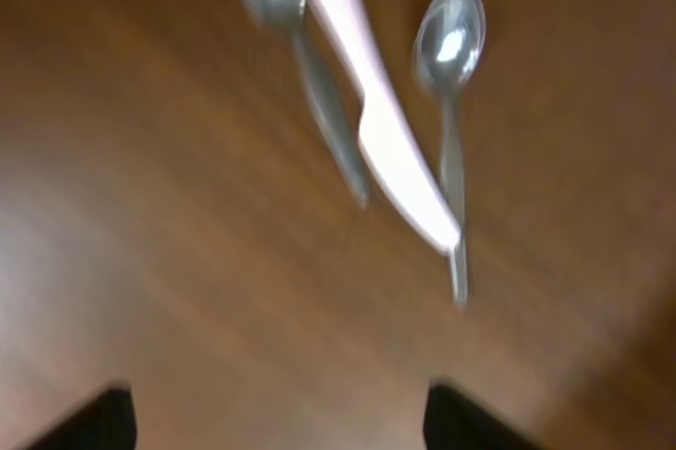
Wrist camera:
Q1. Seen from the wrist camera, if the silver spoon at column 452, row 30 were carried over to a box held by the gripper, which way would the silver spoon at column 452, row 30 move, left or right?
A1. left

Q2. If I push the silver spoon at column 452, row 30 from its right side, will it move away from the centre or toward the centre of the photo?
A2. toward the centre

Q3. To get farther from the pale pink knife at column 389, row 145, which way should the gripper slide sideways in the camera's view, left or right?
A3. left

